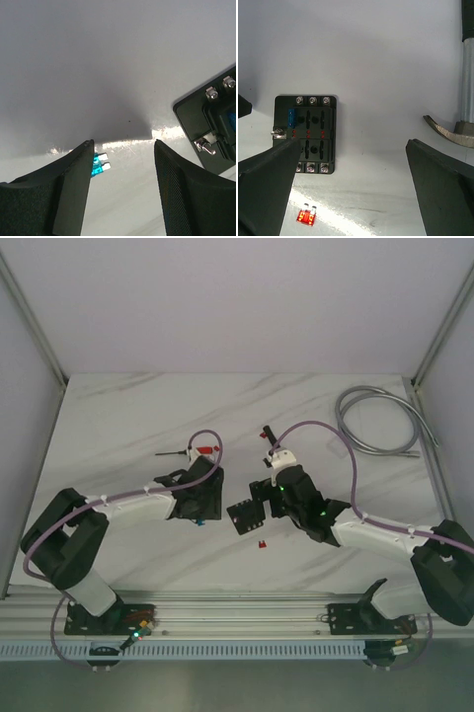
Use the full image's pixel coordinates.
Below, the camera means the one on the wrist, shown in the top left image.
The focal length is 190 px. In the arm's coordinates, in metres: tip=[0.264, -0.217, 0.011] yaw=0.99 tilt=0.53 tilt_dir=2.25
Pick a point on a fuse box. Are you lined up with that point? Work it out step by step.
Fuse box: at (232, 125)
Spot straight below the gripper: (115, 139)
Gap right in the image ≈ 0.083 m
Gap up in the image ≈ 0.015 m
Image right, in the arm's axes = (cos(yaw), sin(yaw)) = (cos(0.99), sin(0.99)) = (0.549, 0.836)
Image up, in the arm's axes = (-sin(yaw), cos(yaw)) = (-0.836, 0.549)
Move = gap right · image right + gap up · image up = 0.083 · (0.549, 0.836) + 0.015 · (-0.836, 0.549) = (0.033, 0.078) m
New position = tip + move = (0.264, -0.217) + (0.033, 0.078) = (0.297, -0.139) m
Length of the move = √(0.033² + 0.078²) = 0.085 m
Lined up (within 0.02 m)? 0.085 ≥ 0.02, so no
